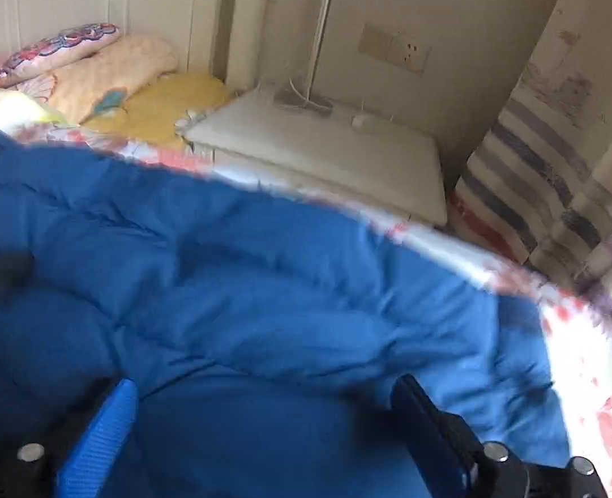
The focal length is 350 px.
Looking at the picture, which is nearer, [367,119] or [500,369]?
[500,369]

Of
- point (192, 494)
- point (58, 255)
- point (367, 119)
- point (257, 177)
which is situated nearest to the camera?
point (192, 494)

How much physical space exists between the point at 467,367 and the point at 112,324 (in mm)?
147

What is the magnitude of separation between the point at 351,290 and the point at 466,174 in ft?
2.103

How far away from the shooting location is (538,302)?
0.870 feet

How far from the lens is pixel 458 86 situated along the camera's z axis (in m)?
0.797

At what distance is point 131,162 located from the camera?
188mm

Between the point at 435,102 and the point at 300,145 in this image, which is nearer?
the point at 300,145

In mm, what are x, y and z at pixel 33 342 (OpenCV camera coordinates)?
(-98, 32, 95)

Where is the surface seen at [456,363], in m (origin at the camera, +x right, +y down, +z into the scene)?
(0.066, 0.047, 0.135)

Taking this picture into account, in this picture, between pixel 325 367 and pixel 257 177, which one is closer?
pixel 325 367

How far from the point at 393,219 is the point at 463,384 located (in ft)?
0.607

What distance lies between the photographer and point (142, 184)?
16.5 centimetres

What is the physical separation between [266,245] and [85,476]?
0.351ft

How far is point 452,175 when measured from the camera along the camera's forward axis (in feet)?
3.067

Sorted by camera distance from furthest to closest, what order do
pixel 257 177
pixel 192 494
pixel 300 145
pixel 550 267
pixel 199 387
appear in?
pixel 300 145, pixel 550 267, pixel 257 177, pixel 199 387, pixel 192 494

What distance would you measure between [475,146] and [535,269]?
50.8 centimetres

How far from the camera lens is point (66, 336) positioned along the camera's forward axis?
0.333 feet

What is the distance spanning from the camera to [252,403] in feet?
0.343

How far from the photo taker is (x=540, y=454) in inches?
4.28

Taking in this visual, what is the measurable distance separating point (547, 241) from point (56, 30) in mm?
1545

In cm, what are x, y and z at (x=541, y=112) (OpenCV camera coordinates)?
(44.3, -26.4, 50.8)

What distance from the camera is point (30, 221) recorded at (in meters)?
0.137
